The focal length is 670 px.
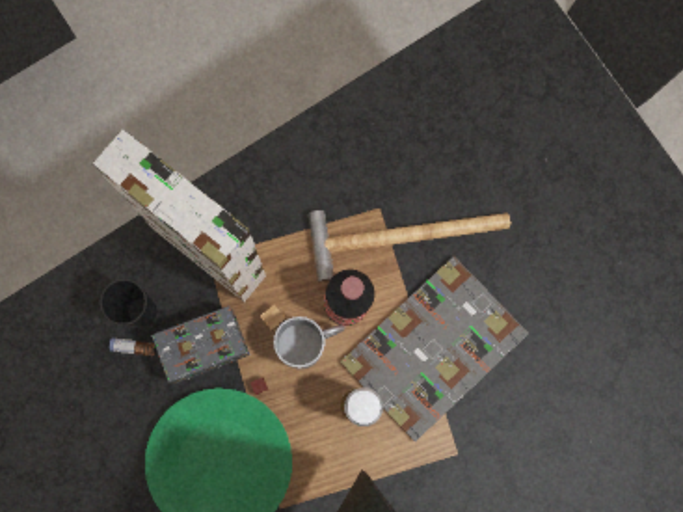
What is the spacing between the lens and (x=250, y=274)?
0.950 m

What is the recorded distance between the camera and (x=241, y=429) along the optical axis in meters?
1.010

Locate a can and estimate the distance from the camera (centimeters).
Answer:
(361,406), 89.9 centimeters

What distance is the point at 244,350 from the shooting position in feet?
3.201

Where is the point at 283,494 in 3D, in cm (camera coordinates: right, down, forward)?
(-8.8, 36.1, 97.9)

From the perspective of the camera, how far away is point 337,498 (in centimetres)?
100.1

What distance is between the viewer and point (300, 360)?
1.037 meters

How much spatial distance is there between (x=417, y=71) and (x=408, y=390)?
1.729ft

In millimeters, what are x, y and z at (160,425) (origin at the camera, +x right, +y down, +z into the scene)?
(-278, 259, 992)

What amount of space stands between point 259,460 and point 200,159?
1.271 meters

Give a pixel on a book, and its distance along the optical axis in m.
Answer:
[434, 349], 1.042 m

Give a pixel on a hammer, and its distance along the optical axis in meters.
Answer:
(389, 237), 1.063 meters

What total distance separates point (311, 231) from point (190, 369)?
0.287m

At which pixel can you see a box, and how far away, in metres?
(200,345), 0.974 metres

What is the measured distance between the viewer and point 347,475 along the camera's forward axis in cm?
100.7

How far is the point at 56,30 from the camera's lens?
2.048 m

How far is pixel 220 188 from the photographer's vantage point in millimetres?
1094
